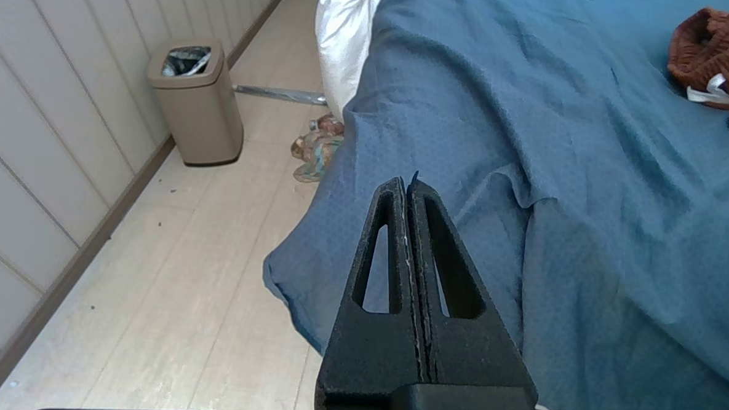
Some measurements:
Question: Please report the distance between the lens and the surface at (x=92, y=179).
Answer: 94.5 centimetres.

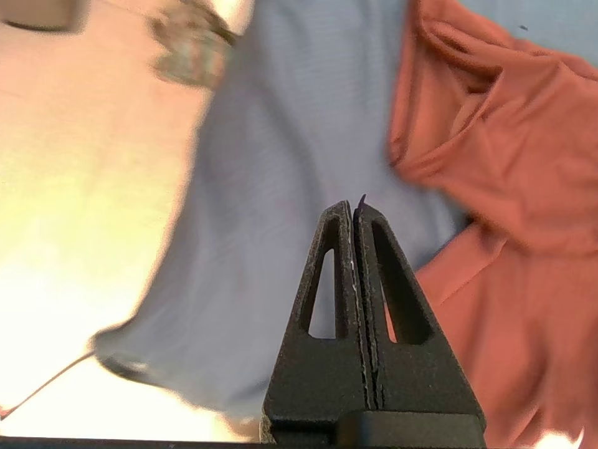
Question: Please report the distance between the lens and the surface at (x=28, y=379).
Answer: 83.6 centimetres.

